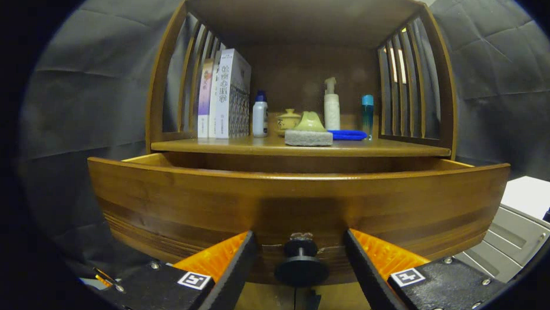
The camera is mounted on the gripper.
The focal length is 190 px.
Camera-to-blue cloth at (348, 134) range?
43.0 cm
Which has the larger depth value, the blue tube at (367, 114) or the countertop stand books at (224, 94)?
the blue tube
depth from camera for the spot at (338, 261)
14.4 cm
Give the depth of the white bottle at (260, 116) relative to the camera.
47.7 cm
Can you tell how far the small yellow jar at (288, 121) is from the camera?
47.8 cm
